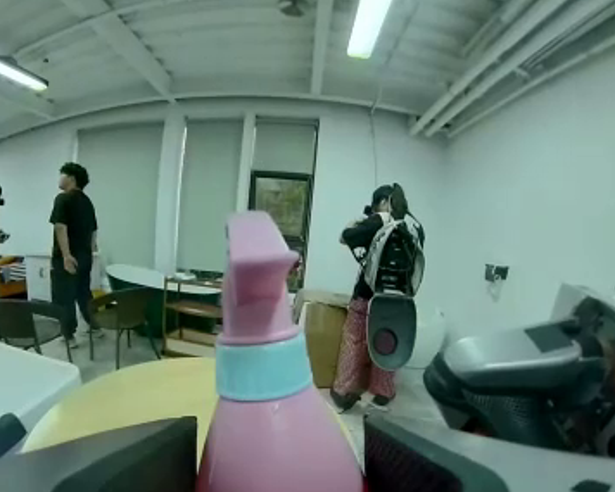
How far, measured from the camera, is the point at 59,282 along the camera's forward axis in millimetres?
1613

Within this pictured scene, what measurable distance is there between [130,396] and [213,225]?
8.867ft

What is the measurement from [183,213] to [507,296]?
327.5 centimetres

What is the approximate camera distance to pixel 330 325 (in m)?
1.72

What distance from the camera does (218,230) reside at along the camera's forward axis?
9.613ft

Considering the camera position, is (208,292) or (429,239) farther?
(429,239)

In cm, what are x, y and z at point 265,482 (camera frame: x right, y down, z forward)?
(-1.0, 6.6, 5.4)

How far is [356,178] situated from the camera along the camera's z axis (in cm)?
286.9

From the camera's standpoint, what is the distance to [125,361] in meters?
1.57

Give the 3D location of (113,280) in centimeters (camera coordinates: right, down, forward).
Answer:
(-177.2, 25.9, 199.1)

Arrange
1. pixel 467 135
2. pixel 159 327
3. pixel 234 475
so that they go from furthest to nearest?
pixel 467 135 > pixel 159 327 > pixel 234 475

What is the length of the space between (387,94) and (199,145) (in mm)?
2161

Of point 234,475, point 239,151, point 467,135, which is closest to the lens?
point 234,475

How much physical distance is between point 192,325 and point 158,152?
2131 millimetres

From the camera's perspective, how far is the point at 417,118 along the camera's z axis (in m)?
2.78

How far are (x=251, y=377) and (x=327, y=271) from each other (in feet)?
9.23

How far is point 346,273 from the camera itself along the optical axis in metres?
2.86

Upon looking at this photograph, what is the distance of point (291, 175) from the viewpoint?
2995 millimetres

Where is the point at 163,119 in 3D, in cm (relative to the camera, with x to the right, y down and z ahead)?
(-165.5, -157.0, 276.4)

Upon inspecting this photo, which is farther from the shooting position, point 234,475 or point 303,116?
point 303,116

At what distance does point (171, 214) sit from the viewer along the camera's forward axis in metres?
2.74

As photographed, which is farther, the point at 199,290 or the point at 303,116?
the point at 303,116

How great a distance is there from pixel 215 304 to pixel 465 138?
2.98 meters
